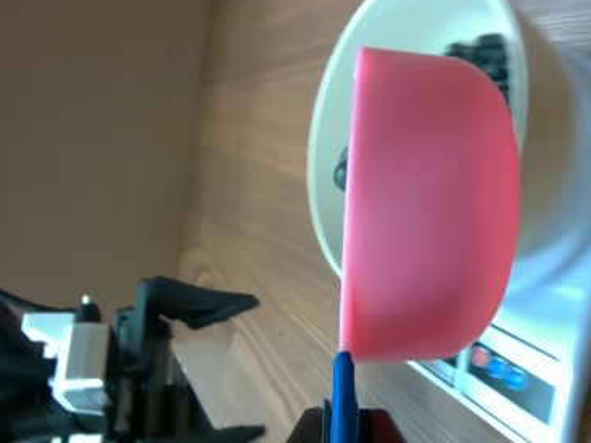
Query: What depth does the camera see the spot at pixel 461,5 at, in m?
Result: 0.271 m
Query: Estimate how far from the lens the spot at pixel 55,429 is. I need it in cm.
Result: 38.6 cm
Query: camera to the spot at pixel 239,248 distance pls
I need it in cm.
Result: 75.0 cm
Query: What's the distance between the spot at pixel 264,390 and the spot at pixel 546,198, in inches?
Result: 19.4 in
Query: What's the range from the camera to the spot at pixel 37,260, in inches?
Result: 37.3 in
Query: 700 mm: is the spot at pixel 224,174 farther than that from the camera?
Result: yes
